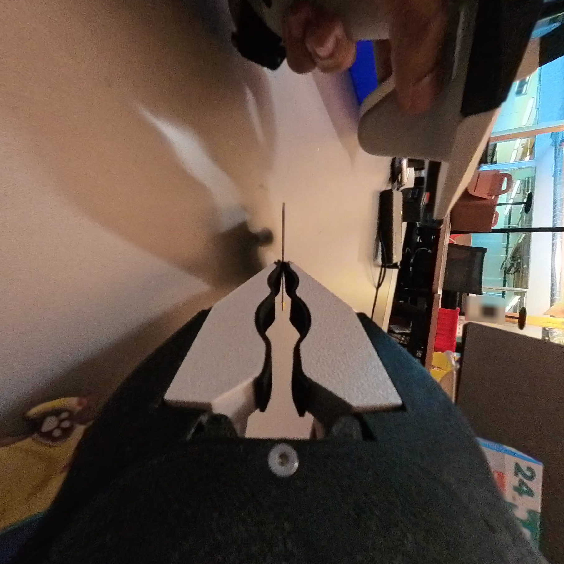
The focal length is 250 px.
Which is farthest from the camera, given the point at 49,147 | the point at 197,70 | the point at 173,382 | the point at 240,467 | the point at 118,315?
the point at 197,70

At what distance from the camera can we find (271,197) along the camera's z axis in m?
0.192

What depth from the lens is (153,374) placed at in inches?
2.80

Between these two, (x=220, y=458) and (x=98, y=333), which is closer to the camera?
(x=220, y=458)

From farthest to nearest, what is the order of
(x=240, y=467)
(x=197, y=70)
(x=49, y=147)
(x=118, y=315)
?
1. (x=197, y=70)
2. (x=118, y=315)
3. (x=49, y=147)
4. (x=240, y=467)

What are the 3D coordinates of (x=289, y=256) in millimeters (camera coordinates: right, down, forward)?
(7, -23, 222)

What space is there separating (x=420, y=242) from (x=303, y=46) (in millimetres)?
2076

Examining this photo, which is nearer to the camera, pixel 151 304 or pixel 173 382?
pixel 173 382

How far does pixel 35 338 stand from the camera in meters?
0.090

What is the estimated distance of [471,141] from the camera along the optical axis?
0.116m

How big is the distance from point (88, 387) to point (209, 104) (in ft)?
0.497

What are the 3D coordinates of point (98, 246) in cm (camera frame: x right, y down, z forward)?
(-7.4, -1.4, 10.3)

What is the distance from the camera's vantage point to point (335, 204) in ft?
0.950

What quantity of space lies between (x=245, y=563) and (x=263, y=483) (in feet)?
0.034

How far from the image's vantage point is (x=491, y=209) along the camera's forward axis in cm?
177.9

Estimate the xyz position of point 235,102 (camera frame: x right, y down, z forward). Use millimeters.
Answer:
(-28, -109, 155)

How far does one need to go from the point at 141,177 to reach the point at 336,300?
4.02 inches

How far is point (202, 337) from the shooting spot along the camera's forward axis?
8.3 cm

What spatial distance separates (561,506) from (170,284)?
477mm

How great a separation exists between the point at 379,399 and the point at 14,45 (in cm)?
15.1

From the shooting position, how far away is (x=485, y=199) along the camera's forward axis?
1778mm

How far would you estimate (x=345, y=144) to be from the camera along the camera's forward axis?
29.7 centimetres

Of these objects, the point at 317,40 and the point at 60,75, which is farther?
the point at 317,40
